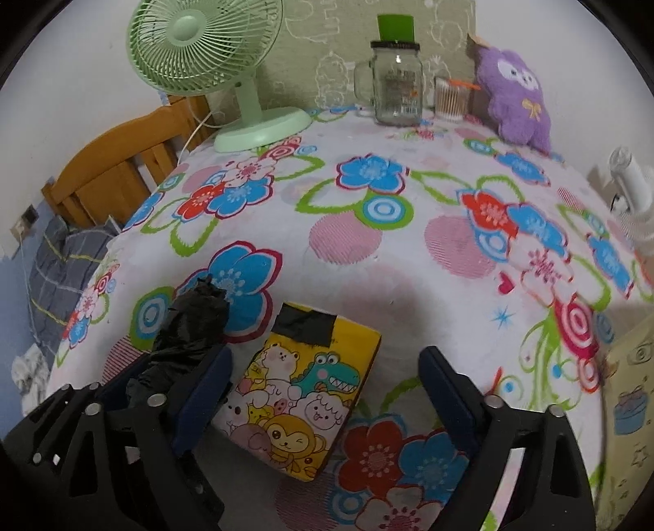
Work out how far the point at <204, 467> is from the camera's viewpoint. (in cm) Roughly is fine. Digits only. 10
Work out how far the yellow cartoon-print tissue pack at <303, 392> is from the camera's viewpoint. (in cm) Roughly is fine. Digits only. 10
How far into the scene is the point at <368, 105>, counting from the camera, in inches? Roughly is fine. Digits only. 16
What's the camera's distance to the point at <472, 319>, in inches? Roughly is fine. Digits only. 5
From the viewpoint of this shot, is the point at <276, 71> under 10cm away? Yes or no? no
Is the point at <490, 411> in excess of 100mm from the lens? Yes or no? no
